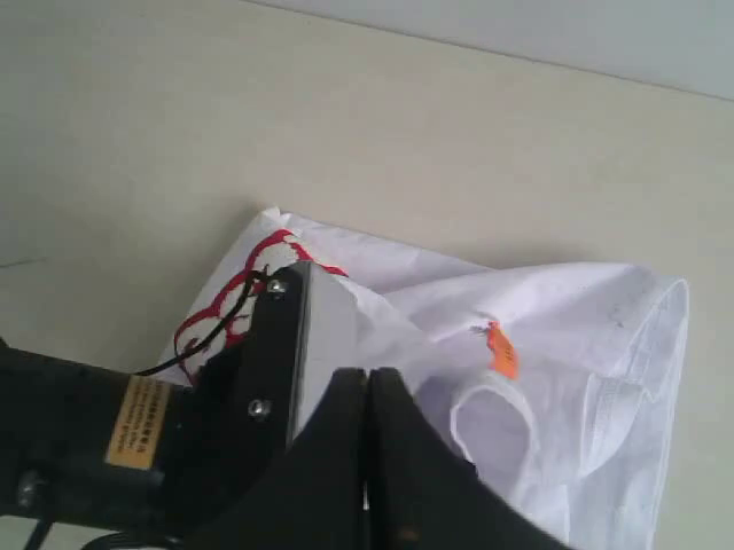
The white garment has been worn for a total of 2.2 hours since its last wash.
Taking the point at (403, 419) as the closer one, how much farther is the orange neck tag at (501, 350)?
0.284 m
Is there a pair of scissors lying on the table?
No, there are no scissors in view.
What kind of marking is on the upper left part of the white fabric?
Curvy red lines
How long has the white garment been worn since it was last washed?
2.2 hours
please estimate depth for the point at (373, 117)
0.481 m
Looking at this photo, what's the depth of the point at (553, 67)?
0.445 m
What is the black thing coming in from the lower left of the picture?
Part of a robot gripper
